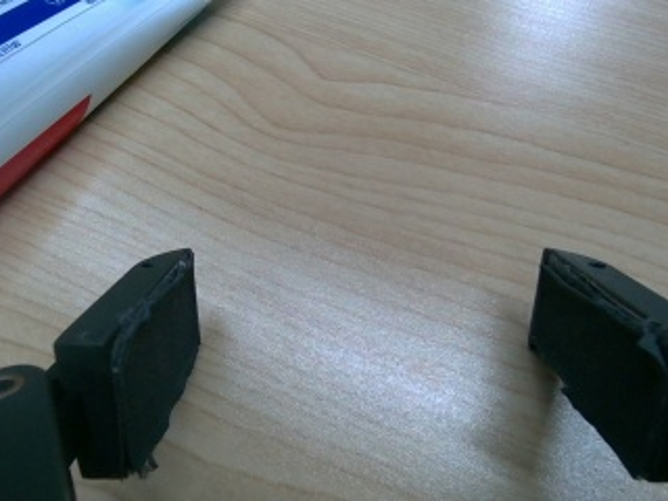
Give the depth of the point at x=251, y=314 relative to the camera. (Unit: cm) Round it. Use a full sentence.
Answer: From the lens, the point at x=251, y=314 is about 11 cm away.
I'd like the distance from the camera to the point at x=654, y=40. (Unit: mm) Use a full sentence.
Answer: The z-distance from the camera to the point at x=654, y=40 is 157 mm.
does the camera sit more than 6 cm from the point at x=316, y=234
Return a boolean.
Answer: True
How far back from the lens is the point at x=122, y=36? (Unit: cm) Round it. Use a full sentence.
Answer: The point at x=122, y=36 lies at roughly 13 cm from the camera.
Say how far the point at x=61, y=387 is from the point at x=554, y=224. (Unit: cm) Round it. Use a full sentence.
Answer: The direct distance between the point at x=61, y=387 and the point at x=554, y=224 works out to 12 cm.
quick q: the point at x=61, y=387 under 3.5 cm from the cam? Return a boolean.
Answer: False
